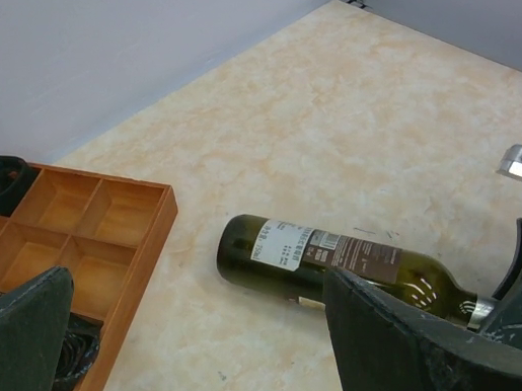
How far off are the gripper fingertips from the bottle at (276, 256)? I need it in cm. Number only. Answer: 27.1
